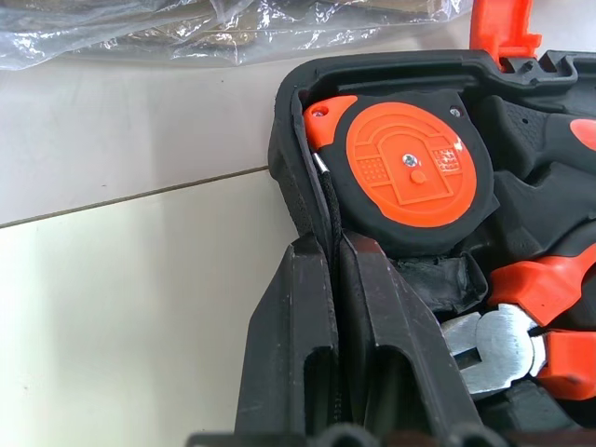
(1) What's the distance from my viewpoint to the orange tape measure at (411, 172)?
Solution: 4.1 in
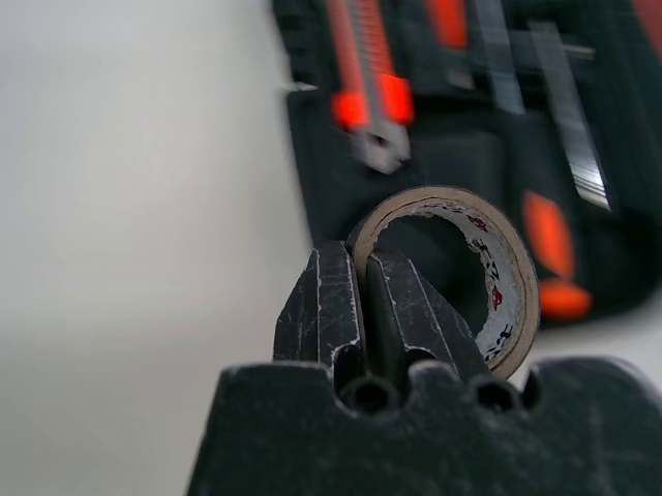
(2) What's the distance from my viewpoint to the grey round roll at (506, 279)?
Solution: 4.6 in
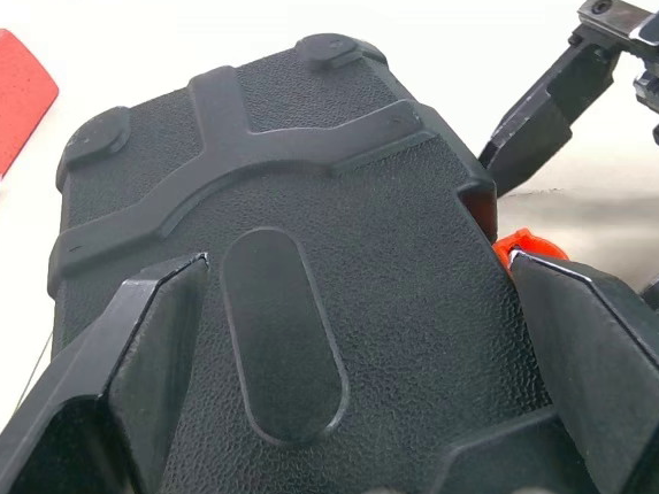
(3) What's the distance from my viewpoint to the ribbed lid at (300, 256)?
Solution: 4.9 in
